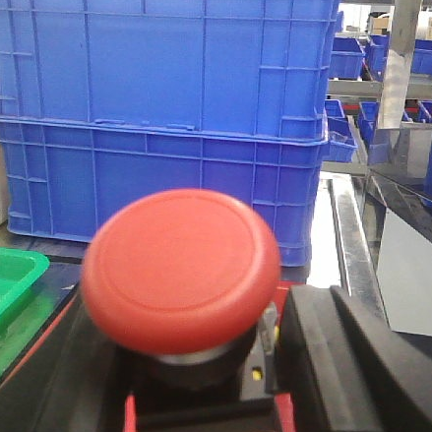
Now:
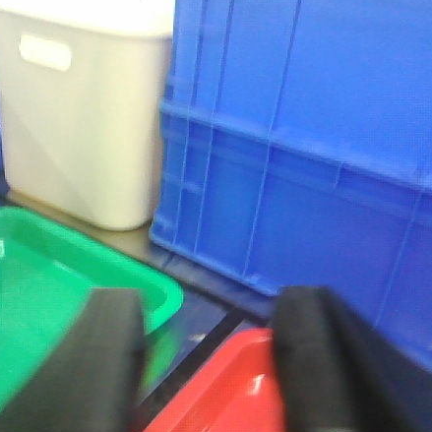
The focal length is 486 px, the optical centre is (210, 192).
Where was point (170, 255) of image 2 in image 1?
[32, 240]
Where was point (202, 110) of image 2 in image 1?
[30, 114]
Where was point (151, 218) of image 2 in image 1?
[6, 217]
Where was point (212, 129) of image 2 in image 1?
[41, 126]
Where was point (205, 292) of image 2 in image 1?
[68, 258]
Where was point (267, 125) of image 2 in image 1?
[85, 116]
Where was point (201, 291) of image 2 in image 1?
[65, 258]
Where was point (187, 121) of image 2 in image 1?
[19, 124]
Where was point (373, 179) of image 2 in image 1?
[169, 139]
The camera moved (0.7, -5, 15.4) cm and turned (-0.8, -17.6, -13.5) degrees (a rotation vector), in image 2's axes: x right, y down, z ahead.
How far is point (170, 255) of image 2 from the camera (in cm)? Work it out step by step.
In image 1: (32, 240)
Lens distortion: small
With the camera's turn undone = (32, 240) rotated by (0.8, 17.6, 13.5) degrees = (182, 207)
Shift in y = 207 - 255 = -48 px
Pixels from centre = 207 - 192 = 15 px
Depth = (focal length * move down - pixels from centre * move ahead) / shift = (486 * (-5) - 15 * 15.4) / (-48) = (-2430 - 231) / (-48) = -2661 / (-48) = 55.4 cm
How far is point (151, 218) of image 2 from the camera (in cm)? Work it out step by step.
In image 1: (6, 217)
Lens distortion: small
With the camera's turn undone = (6, 217) rotated by (0.8, 17.6, 13.5) degrees = (165, 181)
Shift in y = 181 - 218 = -37 px
Pixels from centre = 181 - 192 = -11 px
Depth = (focal length * move down - pixels from centre * move ahead) / shift = (486 * (-5) - (-11) * 15.4) / (-37) = (-2430 - (-169.4)) / (-37) = -2260.6 / (-37) = 61.1 cm
